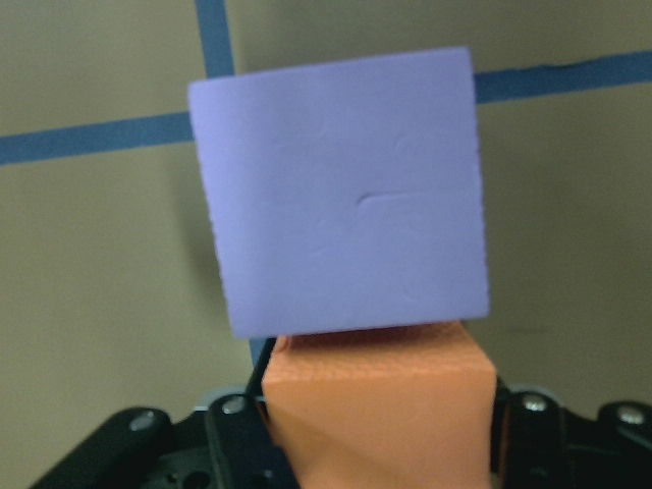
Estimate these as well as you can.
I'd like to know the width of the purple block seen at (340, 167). It measures about 6.0 centimeters.
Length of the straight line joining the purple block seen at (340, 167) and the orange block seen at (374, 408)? They're about 5.7 centimeters apart.
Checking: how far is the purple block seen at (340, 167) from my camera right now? Depth: 10.4 centimeters.
